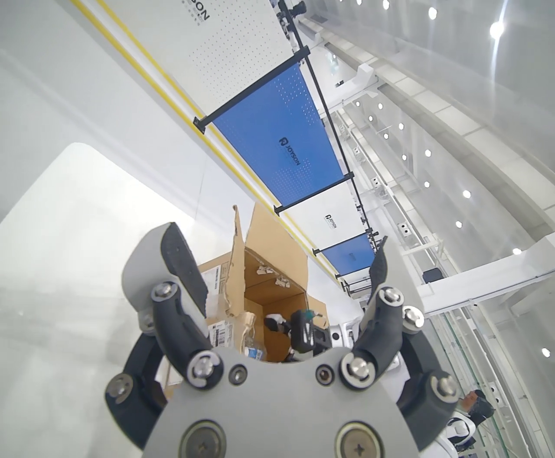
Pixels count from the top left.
What distance separates point <256, 277> from the camera? -> Somewhere near 53.0 centimeters.
Point <452, 345> or point <99, 90>: which one is nearer the camera? -> The closer one is point <99, 90>.
Is it more than 450 centimeters from the camera to point <417, 225>? (Y/N) -> Y
Point <181, 223> is less than 100 centimeters from camera, true? (Y/N) -> Y
